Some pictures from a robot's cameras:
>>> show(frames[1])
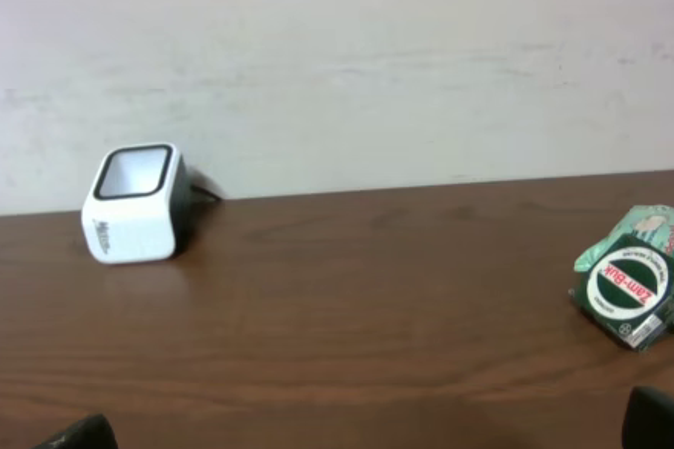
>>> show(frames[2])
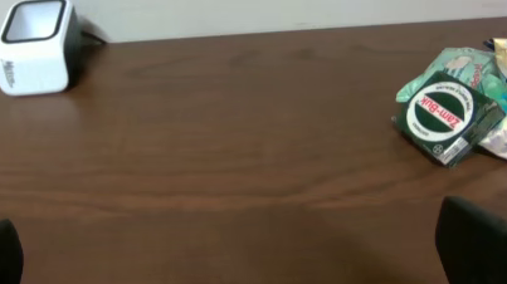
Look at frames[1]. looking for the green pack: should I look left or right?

right

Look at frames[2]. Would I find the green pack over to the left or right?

right

